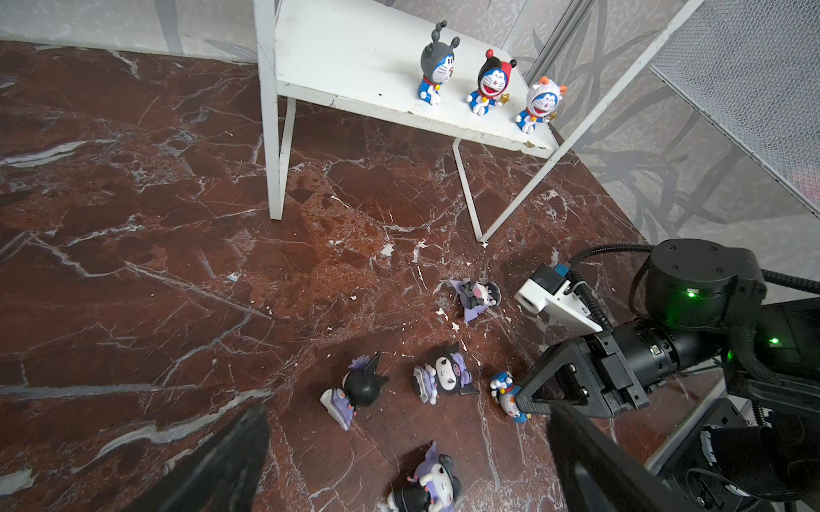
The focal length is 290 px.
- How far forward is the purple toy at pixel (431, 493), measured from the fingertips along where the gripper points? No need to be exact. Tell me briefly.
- Close to 65 millimetres.
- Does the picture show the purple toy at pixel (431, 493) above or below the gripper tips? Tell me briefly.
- The purple toy at pixel (431, 493) appears below the gripper tips in the picture.
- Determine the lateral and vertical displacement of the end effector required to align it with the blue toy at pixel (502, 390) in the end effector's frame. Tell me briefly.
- Shift 105 millimetres to the right and 177 millimetres down.
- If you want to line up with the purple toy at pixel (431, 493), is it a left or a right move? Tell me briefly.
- Easy: right.
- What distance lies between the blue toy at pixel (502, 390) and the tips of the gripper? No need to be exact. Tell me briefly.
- Approximately 258 millimetres.
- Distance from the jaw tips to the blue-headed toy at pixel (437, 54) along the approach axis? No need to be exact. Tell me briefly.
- 222 millimetres from the fingertips.
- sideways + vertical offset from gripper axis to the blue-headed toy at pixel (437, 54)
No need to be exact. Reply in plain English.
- 27 millimetres to the right and 120 millimetres up, then it's aligned.
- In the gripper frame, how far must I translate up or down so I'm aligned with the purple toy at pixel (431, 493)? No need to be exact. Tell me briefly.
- I'd say 178 millimetres down.
